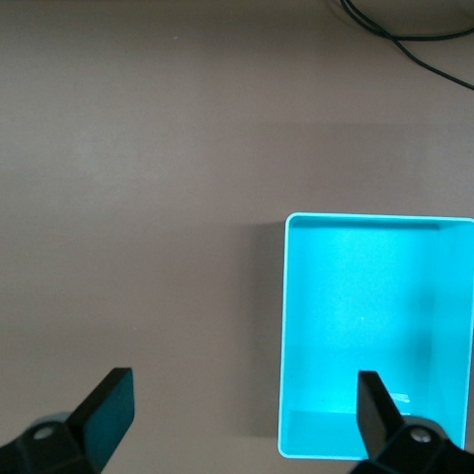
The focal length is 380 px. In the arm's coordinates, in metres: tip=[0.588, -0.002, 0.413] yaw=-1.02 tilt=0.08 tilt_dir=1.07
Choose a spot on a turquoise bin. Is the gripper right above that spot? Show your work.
Turquoise bin: at (380, 295)
Spot straight below the gripper: (275, 264)
Gap right in the picture: about 0.159 m
Gap up in the picture: about -0.049 m
Picture right, in the arm's axes = (cos(yaw), sin(yaw)) = (cos(-1.02), sin(-1.02)) = (0.523, -0.852)
Picture up, in the arm's axes = (-sin(yaw), cos(yaw)) = (0.852, 0.523)
Move = gap right * picture right + gap up * picture up = 0.159 * (0.523, -0.852) + (-0.049) * (0.852, 0.523) = (0.041, -0.161) m
Goal = tip + move = (0.588, -0.002) + (0.041, -0.161) = (0.629, -0.163) m
Distance to move = sqrt(0.041^2 + (-0.161)^2) = 0.166 m
Lined up (within 0.02 m)? 0.166 >= 0.02, so no
